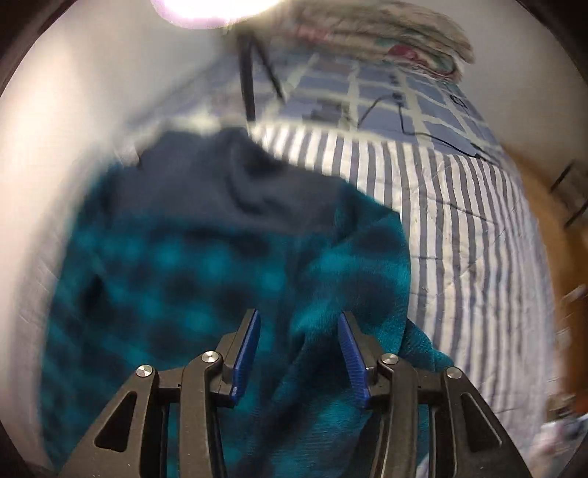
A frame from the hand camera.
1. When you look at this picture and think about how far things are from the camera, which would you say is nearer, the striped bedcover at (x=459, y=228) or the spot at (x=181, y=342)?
The spot at (x=181, y=342).
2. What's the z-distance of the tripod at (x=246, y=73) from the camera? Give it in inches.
11.2in.
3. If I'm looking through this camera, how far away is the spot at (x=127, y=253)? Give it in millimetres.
204mm.
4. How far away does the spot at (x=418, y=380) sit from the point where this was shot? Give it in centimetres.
6.6cm.
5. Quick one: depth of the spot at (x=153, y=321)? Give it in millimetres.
173mm.
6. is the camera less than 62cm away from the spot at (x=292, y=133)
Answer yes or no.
Yes.
